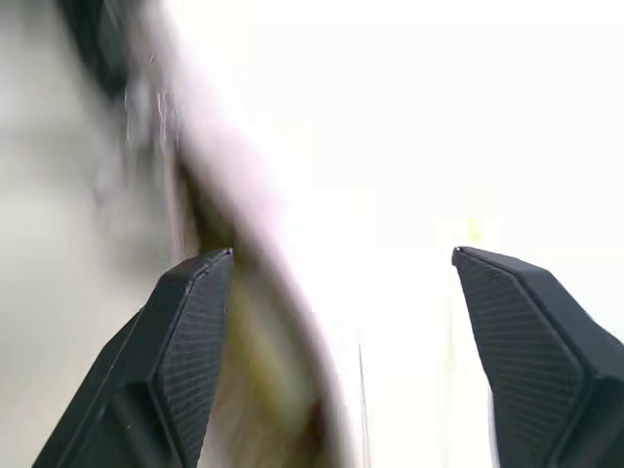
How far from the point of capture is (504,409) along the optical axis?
0.242 ft

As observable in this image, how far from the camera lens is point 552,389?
0.06m

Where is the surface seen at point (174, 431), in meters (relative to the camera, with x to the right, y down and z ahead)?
(-0.022, 0.033, 0.063)

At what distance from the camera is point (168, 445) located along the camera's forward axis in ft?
0.21

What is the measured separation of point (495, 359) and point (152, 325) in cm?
6.8

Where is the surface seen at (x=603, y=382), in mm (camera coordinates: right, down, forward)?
(43, 22, 56)

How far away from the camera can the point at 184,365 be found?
67 mm

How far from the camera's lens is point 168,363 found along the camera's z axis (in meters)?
0.06

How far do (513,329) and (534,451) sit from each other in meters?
0.02

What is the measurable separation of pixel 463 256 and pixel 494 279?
19mm

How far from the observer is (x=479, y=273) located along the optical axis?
85 millimetres

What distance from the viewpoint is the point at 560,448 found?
0.06 metres

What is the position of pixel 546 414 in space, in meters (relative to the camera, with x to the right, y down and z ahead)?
(0.041, 0.031, 0.064)

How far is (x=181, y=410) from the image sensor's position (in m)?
0.07

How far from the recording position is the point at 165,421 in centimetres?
6.2
